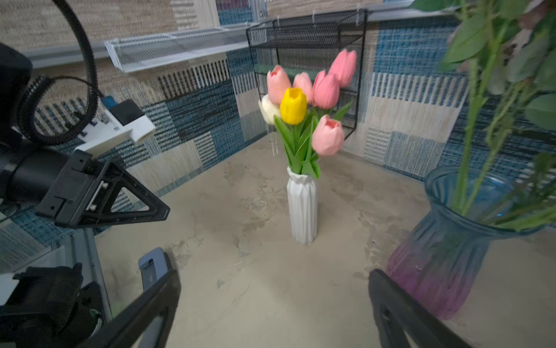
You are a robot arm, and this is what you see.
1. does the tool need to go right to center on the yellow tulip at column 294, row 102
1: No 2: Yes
2: Yes
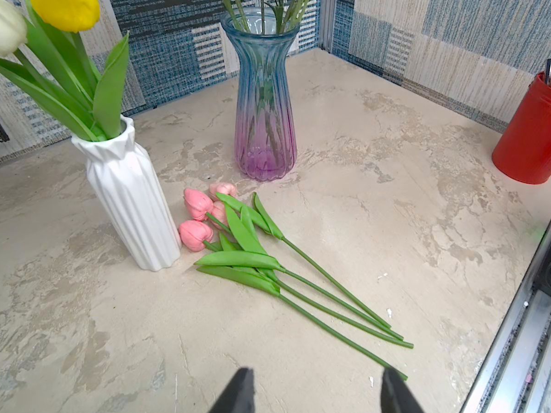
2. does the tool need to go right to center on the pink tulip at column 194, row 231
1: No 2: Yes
1: No
